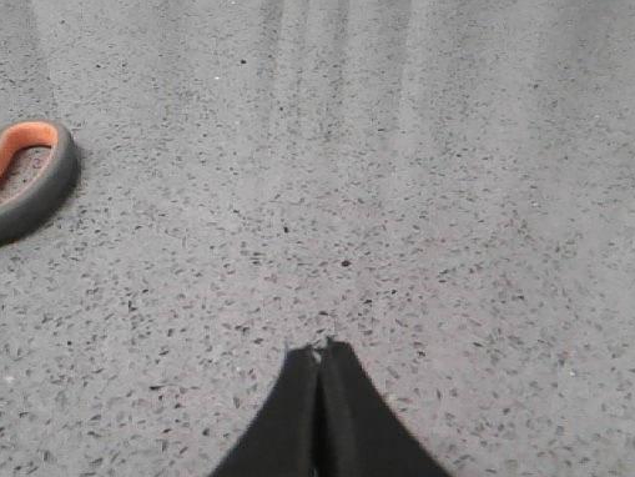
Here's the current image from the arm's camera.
- Find the distance between pixel (x=155, y=391) and the camera. A rough figure will do. Write numbers in words.
- Sixteen centimetres.
- I'm checking: pixel (x=227, y=470) further than 17 centimetres from the camera? Reply YES or NO.
- NO.
- depth from camera for pixel (x=235, y=368)
A rough figure will do. Write numbers in words.
- Seventeen centimetres.
- Which is at a greater distance from the camera, pixel (x=222, y=245) or pixel (x=606, y=472)?
- Pixel (x=222, y=245).
- Give an estimate of the distance between pixel (x=227, y=470) and pixel (x=155, y=391). A rough figure will do. Write numbers in words.
- Nine centimetres.
- What distance separates pixel (x=606, y=472) from pixel (x=235, y=368)? A rough figure will do. Write numbers in words.
- Ten centimetres.
- How far off is pixel (x=137, y=290) from pixel (x=222, y=245)? A rough figure will do. Write numbers in words.
- Three centimetres.
